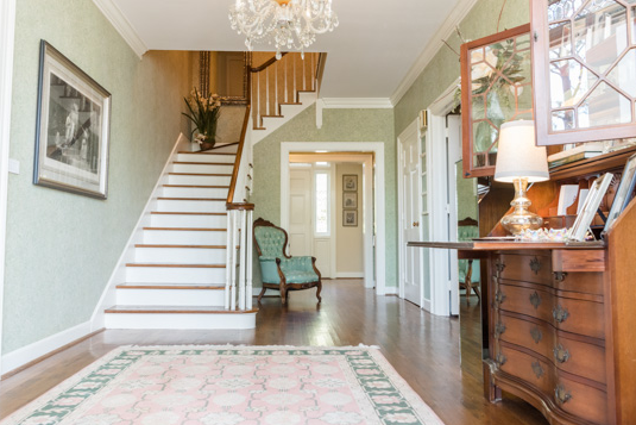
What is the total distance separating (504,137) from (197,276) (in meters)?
3.27

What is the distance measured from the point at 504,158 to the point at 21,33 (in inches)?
109

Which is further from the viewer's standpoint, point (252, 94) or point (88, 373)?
point (252, 94)

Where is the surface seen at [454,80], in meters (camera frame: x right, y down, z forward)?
(1.22, -1.18, 4.16)

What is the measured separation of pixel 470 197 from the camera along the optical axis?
4.73 metres

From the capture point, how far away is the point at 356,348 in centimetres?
320

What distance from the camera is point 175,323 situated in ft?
13.0

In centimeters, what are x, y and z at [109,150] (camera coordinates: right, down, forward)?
(-186, -55, 408)

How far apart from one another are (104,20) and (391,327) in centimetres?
358

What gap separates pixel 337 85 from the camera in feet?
19.6

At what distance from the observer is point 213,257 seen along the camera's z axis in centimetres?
484

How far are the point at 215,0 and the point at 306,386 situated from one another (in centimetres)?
309

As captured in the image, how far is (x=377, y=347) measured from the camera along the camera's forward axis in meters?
3.23

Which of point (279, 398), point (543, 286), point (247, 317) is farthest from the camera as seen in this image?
point (247, 317)

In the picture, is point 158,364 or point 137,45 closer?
point 158,364

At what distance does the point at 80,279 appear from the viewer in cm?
353

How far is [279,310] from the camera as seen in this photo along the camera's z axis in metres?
5.10

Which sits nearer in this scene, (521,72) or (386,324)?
(521,72)

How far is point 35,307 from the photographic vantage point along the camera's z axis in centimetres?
286

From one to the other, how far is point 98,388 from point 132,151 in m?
2.96

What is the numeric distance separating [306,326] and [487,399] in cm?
207

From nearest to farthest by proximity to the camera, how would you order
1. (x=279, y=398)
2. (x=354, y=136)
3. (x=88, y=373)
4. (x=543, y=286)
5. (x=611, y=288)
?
1. (x=611, y=288)
2. (x=543, y=286)
3. (x=279, y=398)
4. (x=88, y=373)
5. (x=354, y=136)

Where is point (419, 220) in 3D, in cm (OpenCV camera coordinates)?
(118, 10, 544)
